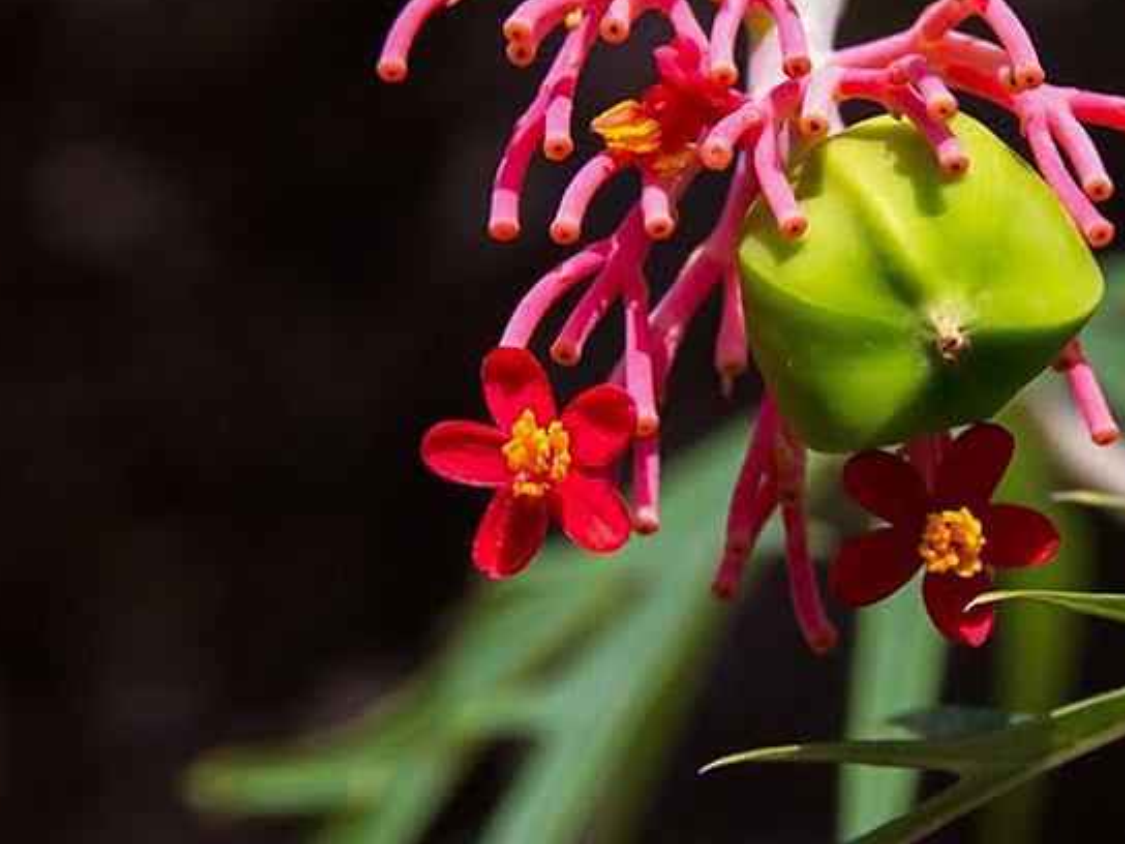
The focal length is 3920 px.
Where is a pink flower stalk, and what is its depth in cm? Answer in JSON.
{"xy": [762, 135], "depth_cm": 30.2}
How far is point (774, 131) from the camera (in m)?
0.30
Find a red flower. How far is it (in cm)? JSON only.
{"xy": [941, 528], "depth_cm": 31.3}
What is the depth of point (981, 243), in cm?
30.0
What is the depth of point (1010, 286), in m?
0.30
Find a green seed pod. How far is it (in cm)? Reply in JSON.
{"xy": [908, 286], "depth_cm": 29.6}
